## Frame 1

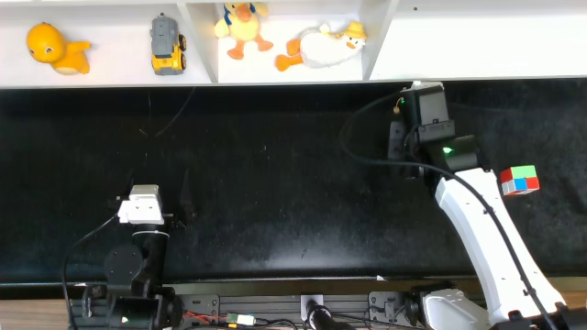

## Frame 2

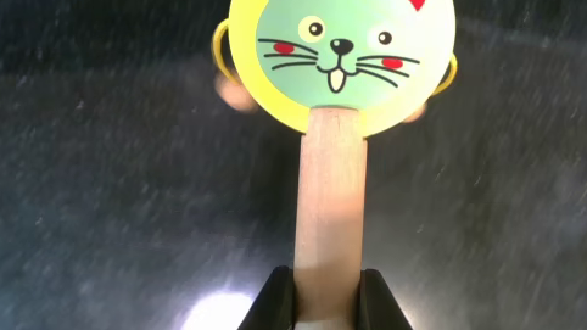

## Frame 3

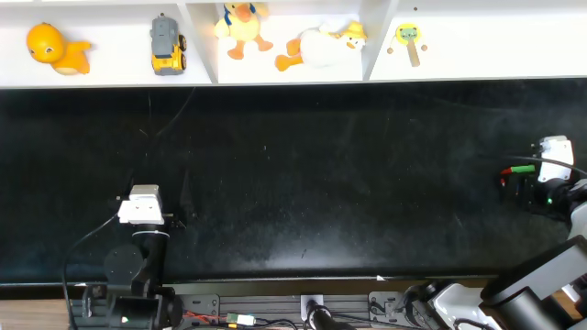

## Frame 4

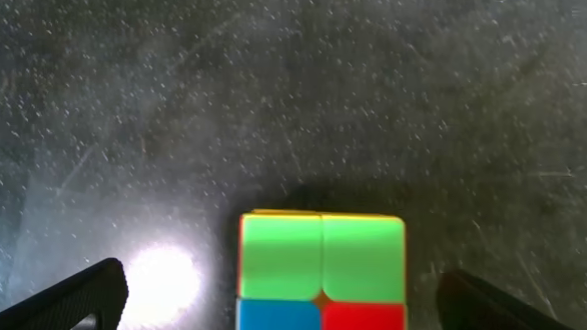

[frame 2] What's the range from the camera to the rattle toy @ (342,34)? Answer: 0.082m
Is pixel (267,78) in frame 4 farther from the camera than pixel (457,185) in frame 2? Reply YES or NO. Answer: NO
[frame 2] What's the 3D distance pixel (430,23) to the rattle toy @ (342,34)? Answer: 0.019m
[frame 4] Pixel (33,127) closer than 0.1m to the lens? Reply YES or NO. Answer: NO
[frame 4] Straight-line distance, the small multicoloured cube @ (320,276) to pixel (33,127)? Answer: 0.156m
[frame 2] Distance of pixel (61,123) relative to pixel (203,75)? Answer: 0.076m
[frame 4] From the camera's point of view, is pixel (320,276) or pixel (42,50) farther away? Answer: pixel (42,50)
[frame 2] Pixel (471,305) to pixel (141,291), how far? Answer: 0.175m
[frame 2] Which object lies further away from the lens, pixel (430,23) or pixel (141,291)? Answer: pixel (141,291)
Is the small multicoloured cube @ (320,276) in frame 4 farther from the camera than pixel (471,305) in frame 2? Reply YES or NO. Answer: NO
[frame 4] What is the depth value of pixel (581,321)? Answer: 0.145m
